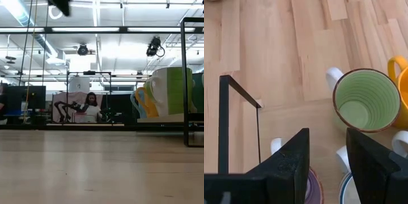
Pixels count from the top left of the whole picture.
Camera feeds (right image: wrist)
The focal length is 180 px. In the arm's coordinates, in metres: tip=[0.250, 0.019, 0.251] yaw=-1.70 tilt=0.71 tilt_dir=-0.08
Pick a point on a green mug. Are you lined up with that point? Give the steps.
Green mug: pixel (366, 101)
Where the gripper would land if it went straight down: (323, 158)
Error right in the image ≈ 0.074 m
Error up in the image ≈ 0.094 m
Image right, in the arm's axes = (cos(yaw), sin(yaw)) = (cos(-1.70), sin(-1.70)) = (-0.129, -0.992)
Image up, in the arm's axes = (-sin(yaw), cos(yaw)) = (0.992, -0.129)
Move = error right × image right + error up × image up = 0.074 × (-0.129, -0.992) + 0.094 × (0.992, -0.129) = (0.084, -0.086) m
Target = tip + move = (0.250, 0.019) + (0.084, -0.086) = (0.334, -0.067) m
Length of the move = √(0.084² + (-0.086)²) = 0.120 m
Lined up (within 0.02 m)? 0.120 ≥ 0.02, so no
